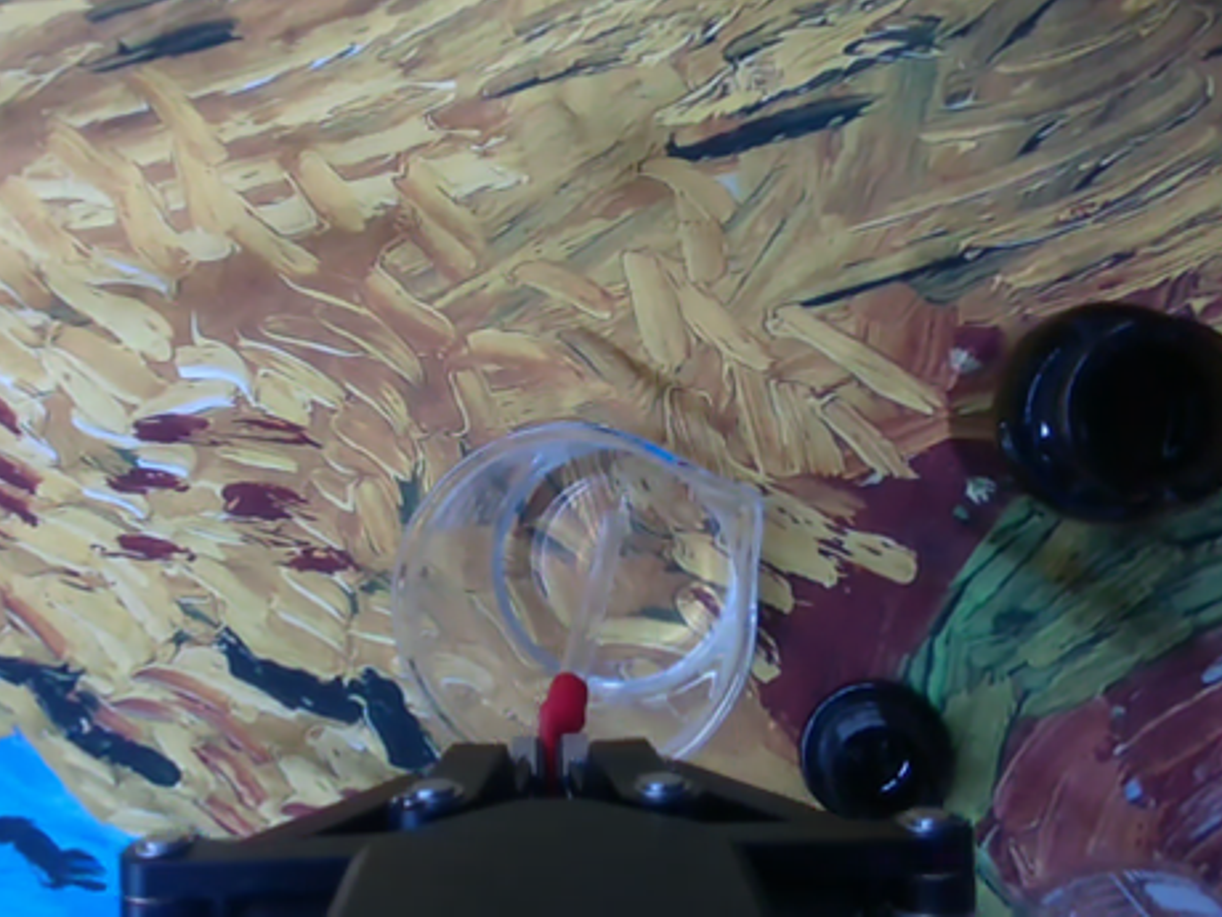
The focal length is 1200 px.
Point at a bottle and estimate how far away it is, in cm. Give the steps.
Location: (1127, 410)
Edges: (1101, 522), (1154, 310)
Size in the image = √((1154 − 1101)² + (522 − 310)²) = 219 px
Physical size ≈ 5.1 cm
Depth = focal length × physical size ÷ size in the image = 1200 × 5.1 ÷ 219 = 27.9 cm
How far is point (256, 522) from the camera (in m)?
0.397
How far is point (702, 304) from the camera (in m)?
0.379
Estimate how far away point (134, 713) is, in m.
0.402
